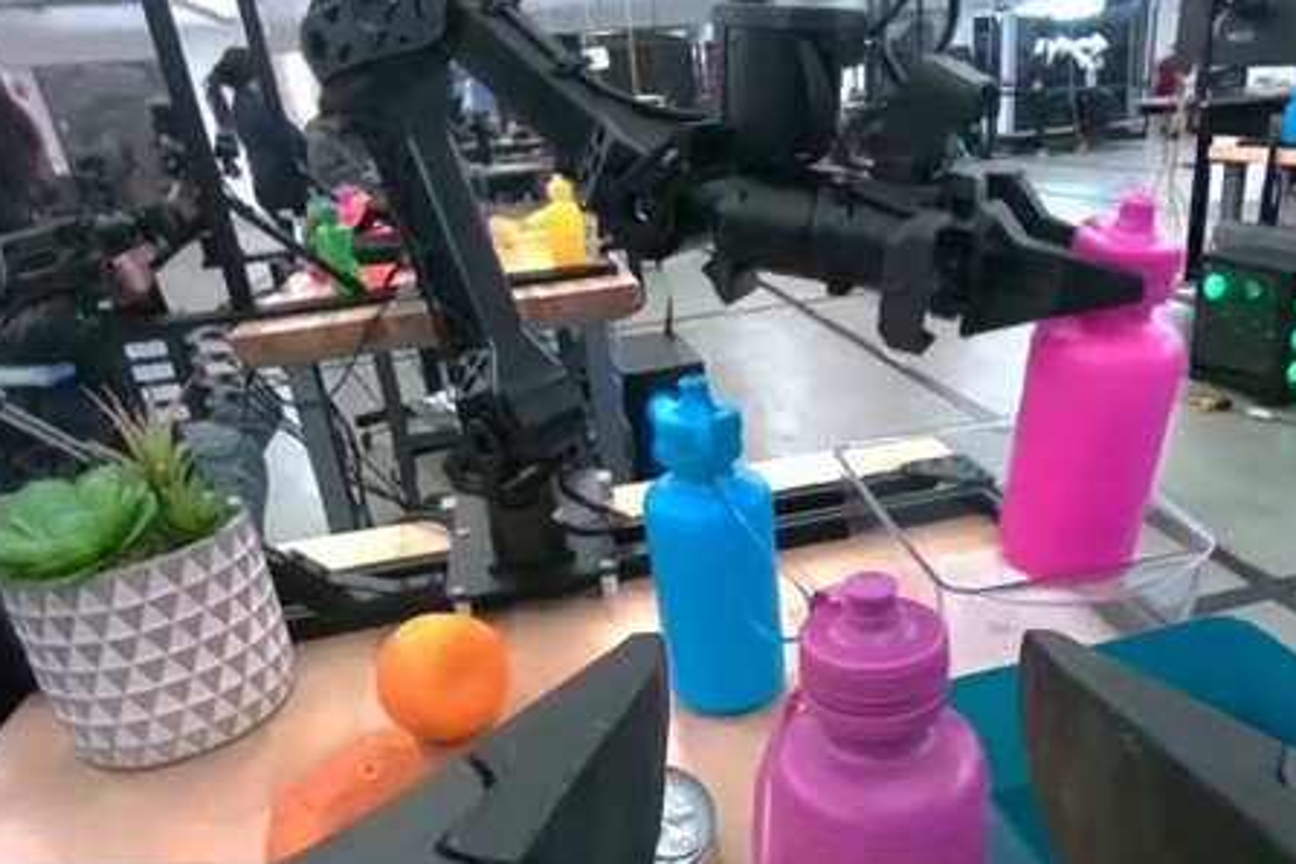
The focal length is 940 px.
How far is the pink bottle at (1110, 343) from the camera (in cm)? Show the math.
True span ≈ 19.1 cm
Opposite edges: (1067, 576), (1139, 194)
Span in the image = √((1139 - 1067)² + (576 - 194)²) = 389 px
Distance from the camera = focal length · true span / span in the image = 940 · 19.1 / 389 = 46.2 cm
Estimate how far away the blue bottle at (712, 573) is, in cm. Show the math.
True span ≈ 19.7 cm
Opposite edges: (697, 377), (724, 715)
Span in the image = √((724 - 697)² + (715 - 377)²) = 339 px
Distance from the camera = focal length · true span / span in the image = 940 · 19.7 / 339 = 54.6 cm
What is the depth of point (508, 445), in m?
0.655
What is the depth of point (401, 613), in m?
0.686
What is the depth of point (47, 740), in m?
0.589
